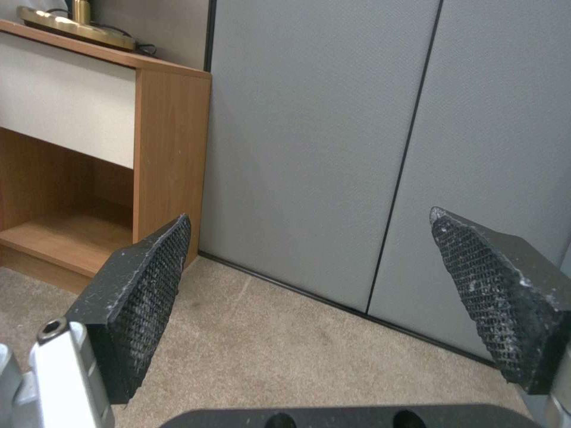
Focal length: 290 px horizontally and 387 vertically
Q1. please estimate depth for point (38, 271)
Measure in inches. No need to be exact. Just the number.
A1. 26

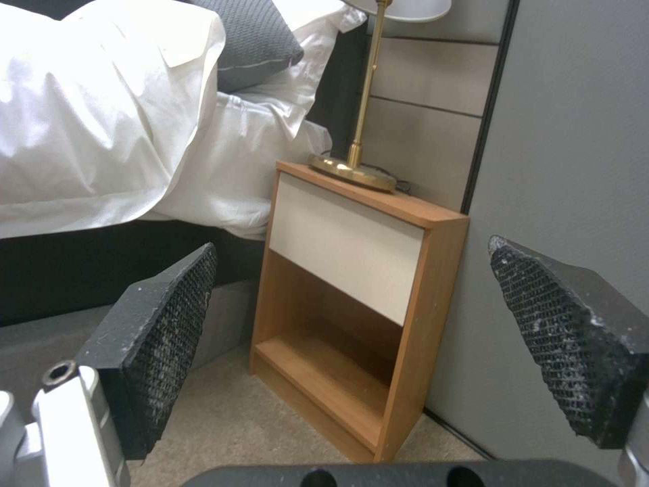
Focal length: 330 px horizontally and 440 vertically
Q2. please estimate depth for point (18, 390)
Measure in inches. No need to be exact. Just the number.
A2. 21

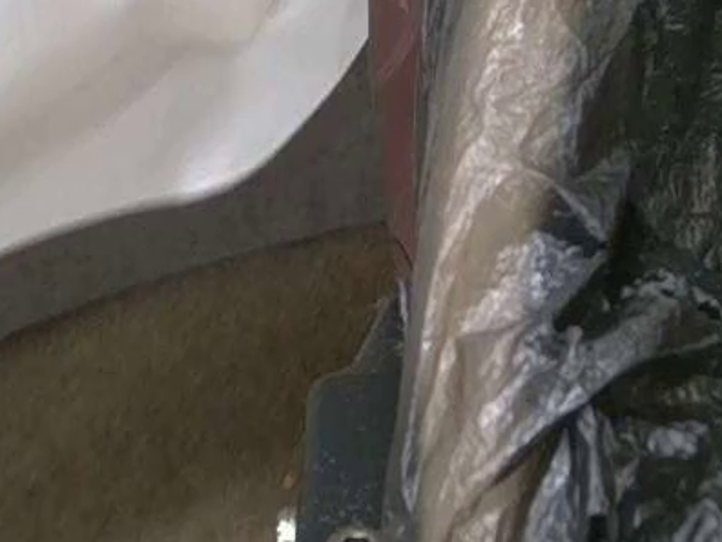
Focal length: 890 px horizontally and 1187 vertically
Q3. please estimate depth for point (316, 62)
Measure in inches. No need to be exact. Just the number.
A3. 10

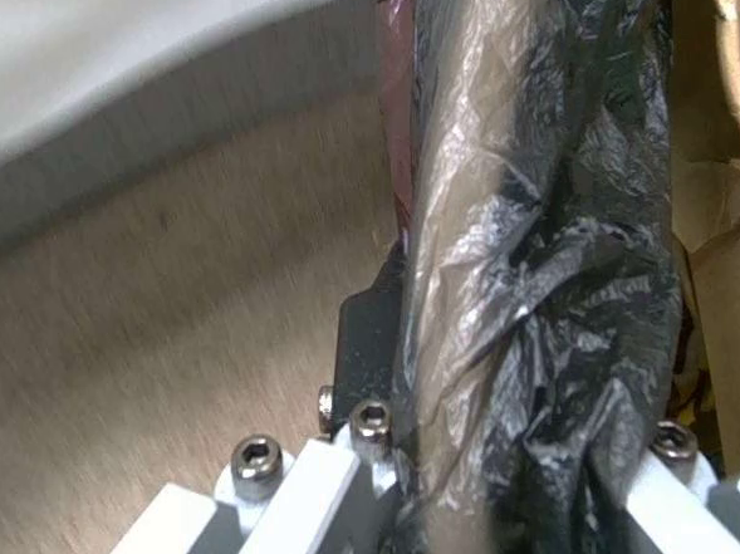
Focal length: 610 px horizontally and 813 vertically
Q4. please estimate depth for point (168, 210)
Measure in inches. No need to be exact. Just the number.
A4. 20

